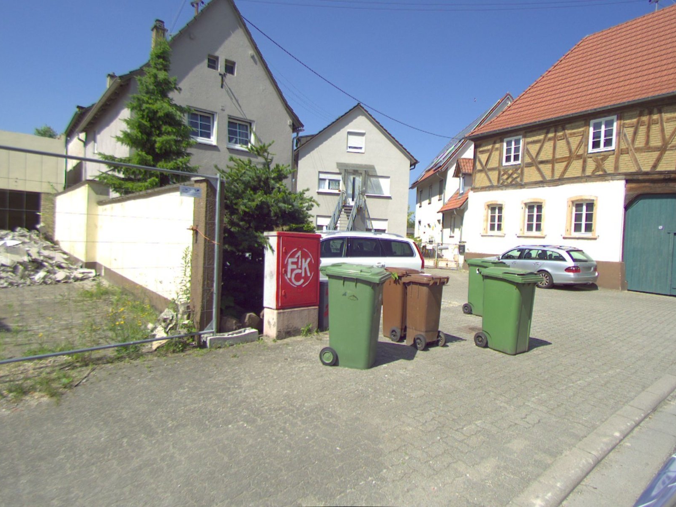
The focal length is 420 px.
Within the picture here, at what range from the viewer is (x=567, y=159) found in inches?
648

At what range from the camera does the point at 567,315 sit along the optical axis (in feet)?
28.0

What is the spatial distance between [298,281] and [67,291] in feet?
18.6

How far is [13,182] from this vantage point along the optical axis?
17297 millimetres

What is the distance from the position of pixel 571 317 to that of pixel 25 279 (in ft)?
37.3

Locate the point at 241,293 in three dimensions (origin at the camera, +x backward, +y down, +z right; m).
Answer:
(-6.63, 0.60, -1.52)

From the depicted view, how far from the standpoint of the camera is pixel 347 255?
8.32m

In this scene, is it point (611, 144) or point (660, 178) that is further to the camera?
point (611, 144)

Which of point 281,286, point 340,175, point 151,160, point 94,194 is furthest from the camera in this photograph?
point 340,175

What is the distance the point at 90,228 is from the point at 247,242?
793cm

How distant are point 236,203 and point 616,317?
785 cm

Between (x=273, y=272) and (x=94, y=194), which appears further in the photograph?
(x=94, y=194)

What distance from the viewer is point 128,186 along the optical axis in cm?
1012

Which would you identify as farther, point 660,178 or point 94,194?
point 660,178

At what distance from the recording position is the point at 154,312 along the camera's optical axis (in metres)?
6.08

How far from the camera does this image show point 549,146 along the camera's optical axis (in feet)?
56.1

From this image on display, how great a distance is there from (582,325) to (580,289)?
7.62 meters

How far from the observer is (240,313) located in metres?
5.96

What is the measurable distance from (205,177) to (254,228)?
4.32ft

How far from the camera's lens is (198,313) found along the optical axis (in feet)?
16.8

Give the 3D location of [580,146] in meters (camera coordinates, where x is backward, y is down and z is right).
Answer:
(-15.98, -3.99, 9.40)

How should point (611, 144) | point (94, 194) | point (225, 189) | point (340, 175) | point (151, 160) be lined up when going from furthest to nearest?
point (340, 175), point (611, 144), point (94, 194), point (151, 160), point (225, 189)

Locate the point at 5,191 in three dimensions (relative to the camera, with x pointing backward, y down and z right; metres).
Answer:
(-19.59, -2.73, -15.21)
